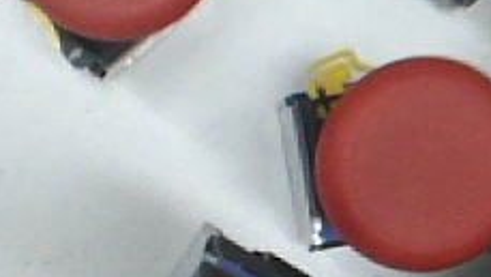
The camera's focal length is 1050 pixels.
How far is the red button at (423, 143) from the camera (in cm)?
18.5
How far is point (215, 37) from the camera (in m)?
0.255
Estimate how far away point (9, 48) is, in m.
0.252
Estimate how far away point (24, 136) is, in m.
0.255
